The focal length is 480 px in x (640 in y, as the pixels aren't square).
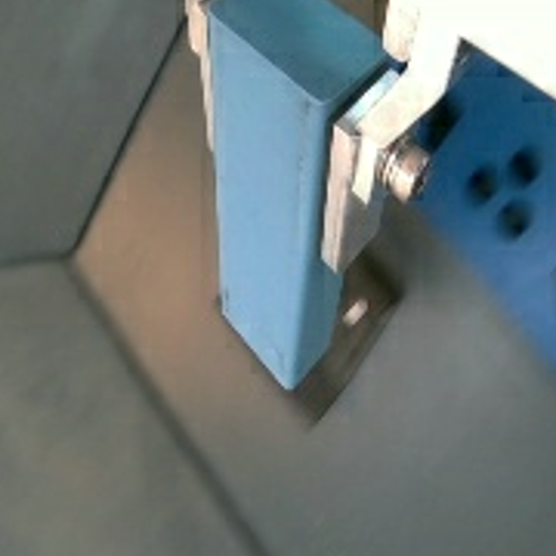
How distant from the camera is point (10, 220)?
0.511 metres

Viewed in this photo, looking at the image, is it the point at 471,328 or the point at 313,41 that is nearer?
the point at 313,41

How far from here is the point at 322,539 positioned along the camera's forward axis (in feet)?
1.407

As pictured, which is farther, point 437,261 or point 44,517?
point 44,517

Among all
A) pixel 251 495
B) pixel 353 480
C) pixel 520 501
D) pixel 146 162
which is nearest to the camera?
pixel 520 501

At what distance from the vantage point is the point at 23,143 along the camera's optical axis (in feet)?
1.589

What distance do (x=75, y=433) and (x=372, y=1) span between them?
40.5 centimetres

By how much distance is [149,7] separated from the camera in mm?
465

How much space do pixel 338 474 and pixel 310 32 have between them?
353 millimetres

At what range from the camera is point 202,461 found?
0.478 metres

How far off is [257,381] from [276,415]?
0.096 feet

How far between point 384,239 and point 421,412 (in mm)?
110

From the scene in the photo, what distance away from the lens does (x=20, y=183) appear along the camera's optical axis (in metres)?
0.499

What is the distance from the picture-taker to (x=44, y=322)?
0.509 m

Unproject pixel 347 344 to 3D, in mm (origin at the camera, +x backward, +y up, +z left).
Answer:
(-411, -42, -59)

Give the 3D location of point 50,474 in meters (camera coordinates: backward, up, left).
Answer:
(-0.447, -0.139, 0.214)

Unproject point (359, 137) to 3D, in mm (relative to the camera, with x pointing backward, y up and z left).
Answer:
(-108, 24, -18)

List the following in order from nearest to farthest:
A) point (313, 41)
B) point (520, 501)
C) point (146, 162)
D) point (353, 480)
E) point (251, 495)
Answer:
point (313, 41)
point (520, 501)
point (353, 480)
point (251, 495)
point (146, 162)

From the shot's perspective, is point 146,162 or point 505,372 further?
point 146,162

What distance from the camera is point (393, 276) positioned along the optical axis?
0.402 meters

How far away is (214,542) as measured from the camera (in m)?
0.445

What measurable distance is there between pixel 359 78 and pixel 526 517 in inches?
13.66

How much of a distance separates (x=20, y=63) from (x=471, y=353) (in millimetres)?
454
